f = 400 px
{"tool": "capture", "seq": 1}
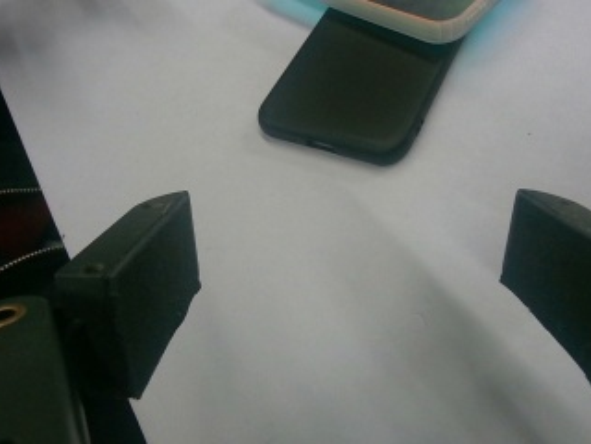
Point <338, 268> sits 15.5 centimeters from the camera.
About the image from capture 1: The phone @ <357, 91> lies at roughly 18.3 centimeters from the camera.
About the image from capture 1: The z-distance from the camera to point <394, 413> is 12.5 centimeters.
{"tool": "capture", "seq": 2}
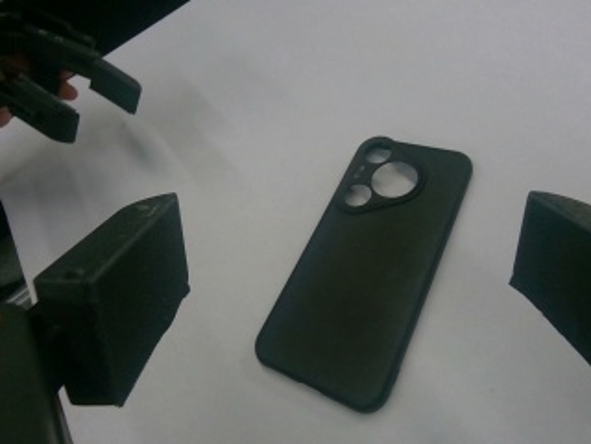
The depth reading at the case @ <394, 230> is 23.0 centimeters.
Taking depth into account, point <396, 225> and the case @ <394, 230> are 0.4 centimeters apart.
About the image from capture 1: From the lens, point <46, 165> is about 24.7 centimeters away.
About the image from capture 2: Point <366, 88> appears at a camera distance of 32.1 centimeters.
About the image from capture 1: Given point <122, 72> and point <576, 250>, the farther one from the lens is point <122, 72>.
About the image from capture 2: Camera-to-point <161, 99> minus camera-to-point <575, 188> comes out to 19.0 centimeters.
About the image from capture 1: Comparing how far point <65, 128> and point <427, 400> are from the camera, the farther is point <65, 128>.
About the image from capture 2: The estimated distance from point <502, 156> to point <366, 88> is 12.5 centimeters.
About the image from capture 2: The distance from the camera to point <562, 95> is 25.6 centimeters.
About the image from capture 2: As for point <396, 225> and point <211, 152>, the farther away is point <211, 152>.
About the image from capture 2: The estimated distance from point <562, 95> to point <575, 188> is 7.8 centimeters.
